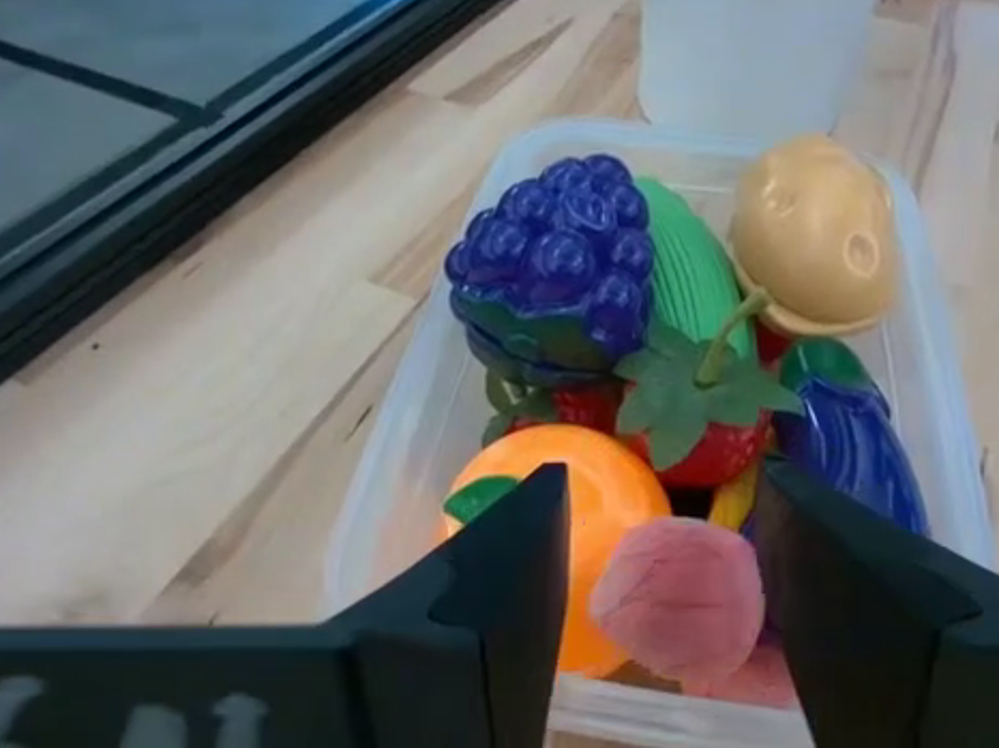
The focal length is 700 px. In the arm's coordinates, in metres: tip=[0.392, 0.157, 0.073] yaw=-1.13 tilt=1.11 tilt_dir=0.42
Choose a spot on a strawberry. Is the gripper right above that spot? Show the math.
Strawberry: pixel (693, 414)
Going straight down, the gripper lands at: (624, 673)
Offset right in the image ≈ 0.011 m
Offset up in the image ≈ 0.029 m
Image right, in the arm's axes = (cos(yaw), sin(yaw)) = (cos(-1.13), sin(-1.13)) = (0.427, -0.904)
Image up, in the arm's axes = (-sin(yaw), cos(yaw)) = (0.904, 0.427)
Move = offset right * image right + offset up * image up = 0.011 * (0.427, -0.904) + 0.029 * (0.904, 0.427) = (0.031, 0.002) m
New position = tip + move = (0.392, 0.157) + (0.031, 0.002) = (0.423, 0.159) m
Length of the move = sqrt(0.031^2 + 0.002^2) = 0.031 m
Lined up (within 0.02 m)? 0.031 >= 0.02, so no
